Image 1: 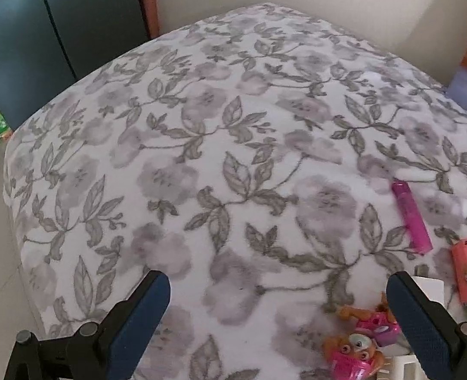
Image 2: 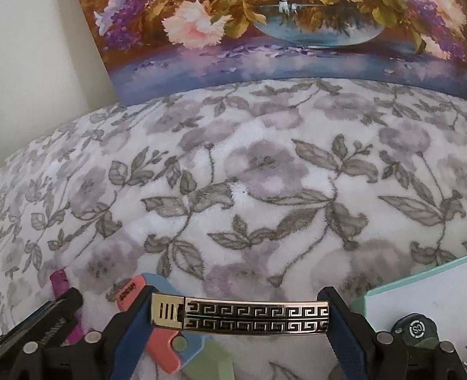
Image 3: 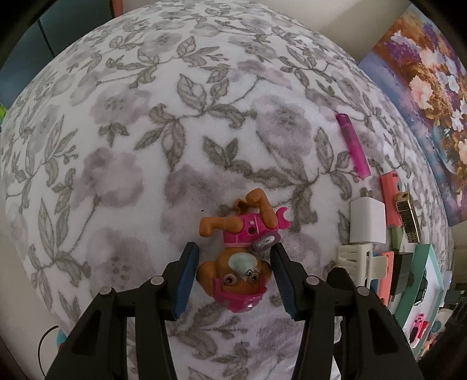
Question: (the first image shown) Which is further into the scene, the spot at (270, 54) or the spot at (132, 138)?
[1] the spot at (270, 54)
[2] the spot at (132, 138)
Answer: 1

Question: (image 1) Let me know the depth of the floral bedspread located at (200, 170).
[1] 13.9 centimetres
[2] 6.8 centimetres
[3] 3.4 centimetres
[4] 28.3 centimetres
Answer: 4

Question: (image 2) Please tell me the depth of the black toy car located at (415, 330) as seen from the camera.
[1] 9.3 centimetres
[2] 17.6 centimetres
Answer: 1

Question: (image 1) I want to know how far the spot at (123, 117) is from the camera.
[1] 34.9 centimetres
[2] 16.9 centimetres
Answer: 1

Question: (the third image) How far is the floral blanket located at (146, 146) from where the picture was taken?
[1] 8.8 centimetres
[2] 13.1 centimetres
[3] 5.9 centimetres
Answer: 2

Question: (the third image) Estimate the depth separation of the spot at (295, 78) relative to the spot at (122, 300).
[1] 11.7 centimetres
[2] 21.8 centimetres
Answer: 1

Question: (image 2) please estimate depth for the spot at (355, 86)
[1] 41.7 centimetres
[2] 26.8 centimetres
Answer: 2

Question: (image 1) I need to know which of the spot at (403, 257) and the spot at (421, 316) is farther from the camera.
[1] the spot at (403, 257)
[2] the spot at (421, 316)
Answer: 1

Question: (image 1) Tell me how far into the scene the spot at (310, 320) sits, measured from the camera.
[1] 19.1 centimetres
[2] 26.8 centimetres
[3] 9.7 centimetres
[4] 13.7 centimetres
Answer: 1

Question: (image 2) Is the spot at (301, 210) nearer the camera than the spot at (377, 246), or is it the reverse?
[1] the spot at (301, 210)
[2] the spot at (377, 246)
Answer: 2

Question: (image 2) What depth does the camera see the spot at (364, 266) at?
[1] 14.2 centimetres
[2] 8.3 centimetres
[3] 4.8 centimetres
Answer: 1

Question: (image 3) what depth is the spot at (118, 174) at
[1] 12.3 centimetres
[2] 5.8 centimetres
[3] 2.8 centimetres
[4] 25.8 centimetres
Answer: 1

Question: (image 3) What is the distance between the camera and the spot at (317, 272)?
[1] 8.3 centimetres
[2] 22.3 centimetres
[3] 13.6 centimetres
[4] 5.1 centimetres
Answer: 3

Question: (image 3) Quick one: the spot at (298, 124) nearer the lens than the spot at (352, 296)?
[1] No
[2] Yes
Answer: 1

